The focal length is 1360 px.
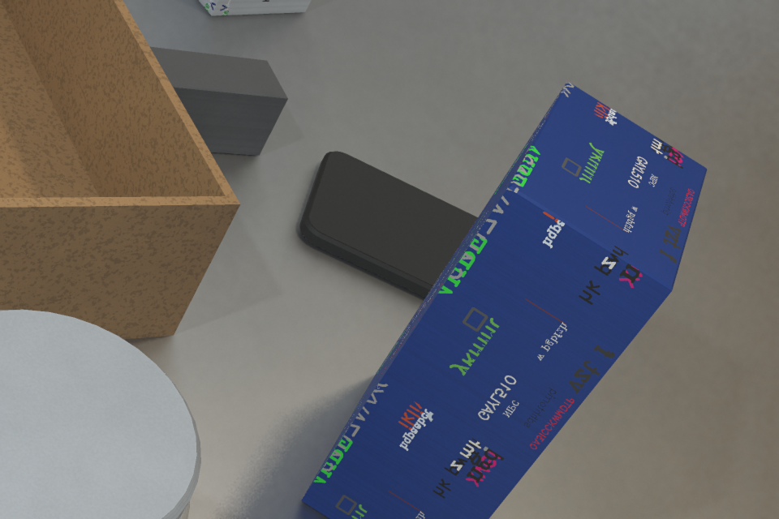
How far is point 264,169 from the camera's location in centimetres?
67.4

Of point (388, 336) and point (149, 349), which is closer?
point (149, 349)

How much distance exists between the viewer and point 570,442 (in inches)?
24.68

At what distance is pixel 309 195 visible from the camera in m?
0.672

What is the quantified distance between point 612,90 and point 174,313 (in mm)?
458

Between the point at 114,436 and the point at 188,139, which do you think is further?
the point at 188,139

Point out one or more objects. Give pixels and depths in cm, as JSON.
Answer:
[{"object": "box", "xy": [518, 321], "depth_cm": 45.4}]

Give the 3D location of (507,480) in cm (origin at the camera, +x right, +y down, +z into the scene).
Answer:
(4.2, 7.9, 48.9)

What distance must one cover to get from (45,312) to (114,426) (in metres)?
0.041

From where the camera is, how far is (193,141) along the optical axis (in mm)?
535

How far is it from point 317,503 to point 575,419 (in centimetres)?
16.5

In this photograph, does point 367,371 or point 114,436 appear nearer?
point 114,436

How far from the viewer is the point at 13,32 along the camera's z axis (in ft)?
2.162

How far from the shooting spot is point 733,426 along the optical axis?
2.279 feet

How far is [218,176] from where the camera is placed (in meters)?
0.526

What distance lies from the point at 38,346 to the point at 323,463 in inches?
7.89

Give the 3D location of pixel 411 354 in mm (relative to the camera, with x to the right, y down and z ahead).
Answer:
(7, 33, 475)

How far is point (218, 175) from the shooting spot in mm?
526
